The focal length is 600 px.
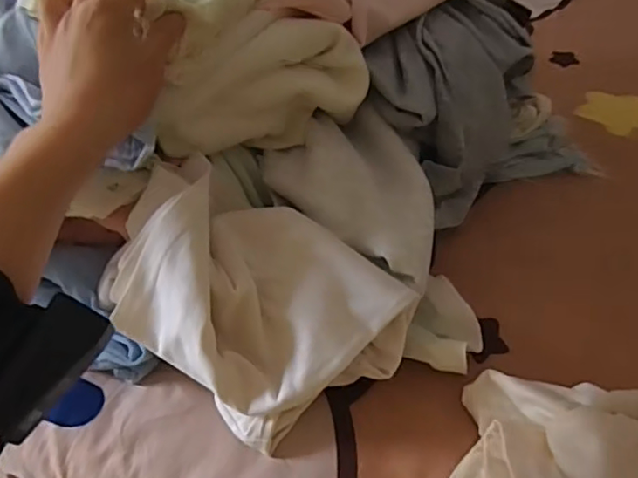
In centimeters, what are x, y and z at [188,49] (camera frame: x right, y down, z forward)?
(-9.2, -13.5, 41.9)

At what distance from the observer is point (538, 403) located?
0.395m

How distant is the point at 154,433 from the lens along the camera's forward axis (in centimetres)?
44.2

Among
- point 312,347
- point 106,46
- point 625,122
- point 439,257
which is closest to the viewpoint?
point 106,46

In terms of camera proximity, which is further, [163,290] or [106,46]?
[163,290]

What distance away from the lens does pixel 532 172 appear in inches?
26.42

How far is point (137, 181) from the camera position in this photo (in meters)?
0.482

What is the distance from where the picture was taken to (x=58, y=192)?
323 mm

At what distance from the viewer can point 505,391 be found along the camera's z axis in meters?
0.425

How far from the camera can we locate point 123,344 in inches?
18.15

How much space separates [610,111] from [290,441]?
24.58 inches

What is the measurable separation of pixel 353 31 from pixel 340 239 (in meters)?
0.178

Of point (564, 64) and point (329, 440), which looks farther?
point (564, 64)

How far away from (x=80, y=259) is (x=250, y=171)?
0.162 metres

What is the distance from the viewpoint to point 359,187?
47.8cm

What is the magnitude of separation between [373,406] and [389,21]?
0.322m

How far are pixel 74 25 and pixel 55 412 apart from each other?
0.915ft

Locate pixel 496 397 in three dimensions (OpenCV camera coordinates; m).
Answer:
(0.126, 0.112, 0.434)

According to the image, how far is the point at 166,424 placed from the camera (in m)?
0.446

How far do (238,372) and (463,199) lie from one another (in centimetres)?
28.1

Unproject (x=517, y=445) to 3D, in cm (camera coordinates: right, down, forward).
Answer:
(12.2, 12.7, 37.9)

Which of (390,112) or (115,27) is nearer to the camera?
(115,27)

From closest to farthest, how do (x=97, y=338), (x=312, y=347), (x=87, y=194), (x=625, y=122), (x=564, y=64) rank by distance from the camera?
1. (x=97, y=338)
2. (x=312, y=347)
3. (x=87, y=194)
4. (x=625, y=122)
5. (x=564, y=64)
